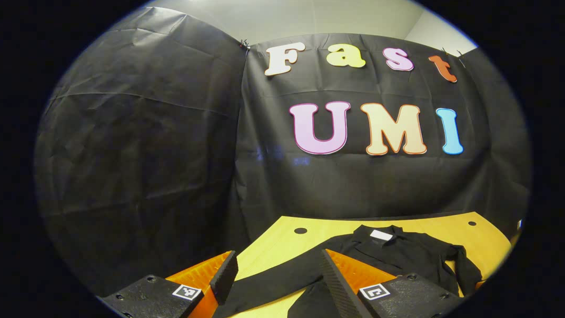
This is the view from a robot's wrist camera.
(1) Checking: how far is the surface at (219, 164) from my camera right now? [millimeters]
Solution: 790 millimeters
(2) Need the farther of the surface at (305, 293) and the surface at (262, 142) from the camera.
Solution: the surface at (262, 142)
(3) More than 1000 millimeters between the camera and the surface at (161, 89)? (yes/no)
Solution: no
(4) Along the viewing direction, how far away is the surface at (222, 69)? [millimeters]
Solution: 856 millimeters
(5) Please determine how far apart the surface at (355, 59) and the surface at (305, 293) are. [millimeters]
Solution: 1164 millimeters
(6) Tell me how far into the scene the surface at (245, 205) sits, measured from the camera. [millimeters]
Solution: 891 millimeters
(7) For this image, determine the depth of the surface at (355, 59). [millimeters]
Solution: 737 millimeters
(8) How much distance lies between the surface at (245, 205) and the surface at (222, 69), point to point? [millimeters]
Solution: 951 millimeters
